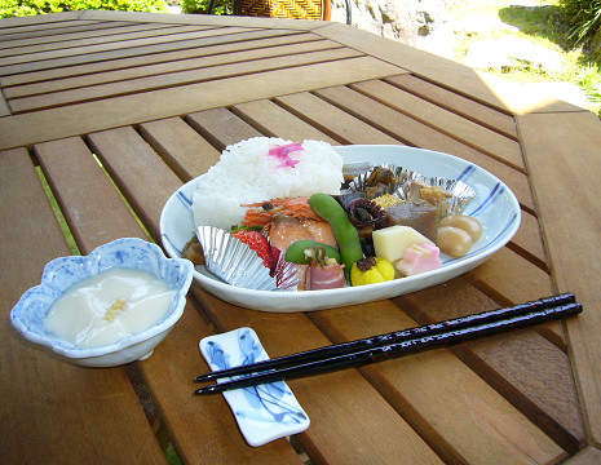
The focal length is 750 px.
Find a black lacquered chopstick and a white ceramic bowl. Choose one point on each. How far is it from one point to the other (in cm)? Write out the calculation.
Black lacquered chopstick: pixel (397, 349), depth ≈ 42.4 cm
White ceramic bowl: pixel (87, 269), depth ≈ 43.8 cm
Gap across the image ≈ 18.6 cm
Depth gap = 43.8 - 42.4 = 1.4 cm
Total distance = √(gap across the image² + depth gap²) = √(18.6² + 1.4²) = 18.7 cm
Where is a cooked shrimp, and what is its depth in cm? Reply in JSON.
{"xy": [279, 208], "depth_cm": 50.9}
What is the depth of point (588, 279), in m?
0.49
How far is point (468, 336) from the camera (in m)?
0.43
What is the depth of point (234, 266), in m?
0.47
